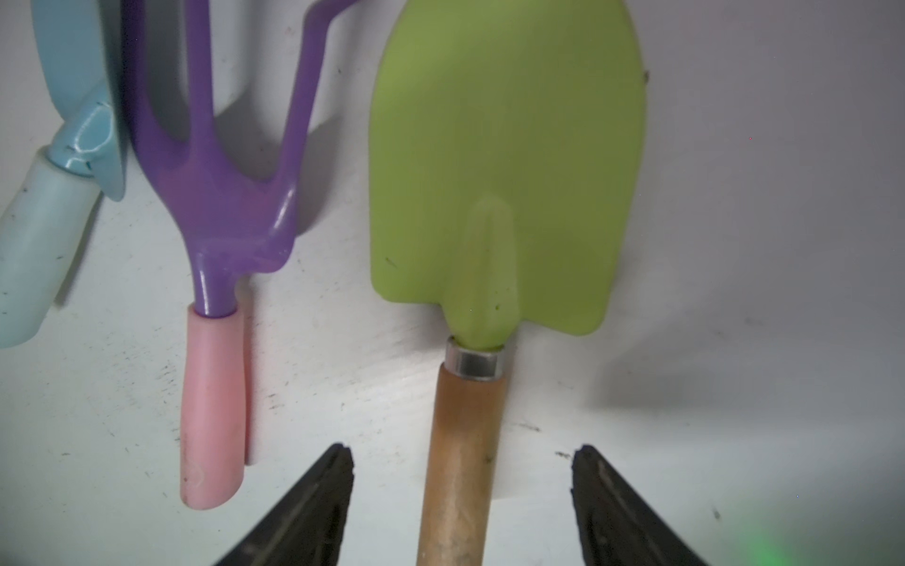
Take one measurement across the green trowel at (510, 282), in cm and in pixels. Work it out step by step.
Actual size ≈ 7.2 cm
Edge pixels: (373, 282), (611, 282)
Size in pixels = 611 - 373 = 238 px
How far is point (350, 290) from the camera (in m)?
0.12
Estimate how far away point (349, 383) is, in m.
0.13
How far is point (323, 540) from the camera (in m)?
0.08
